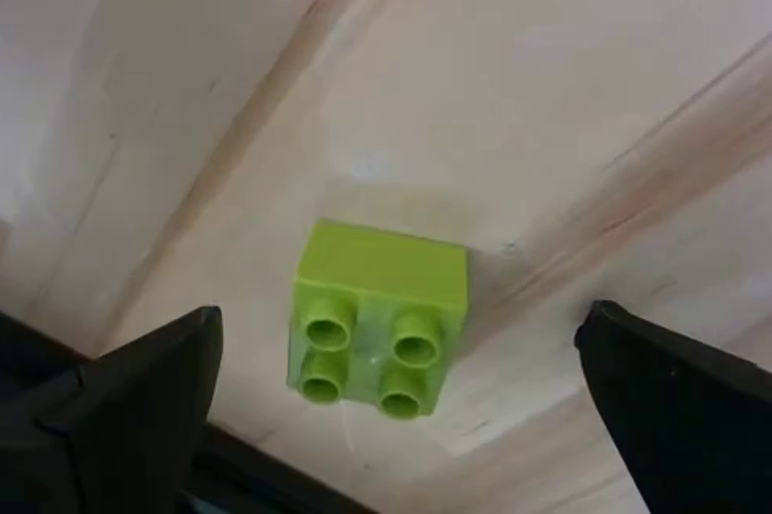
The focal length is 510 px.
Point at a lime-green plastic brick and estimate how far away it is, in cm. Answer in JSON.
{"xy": [379, 280], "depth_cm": 9.2}
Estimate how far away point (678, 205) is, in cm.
9.1
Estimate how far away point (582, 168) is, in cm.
9.0
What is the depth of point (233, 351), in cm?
13.3
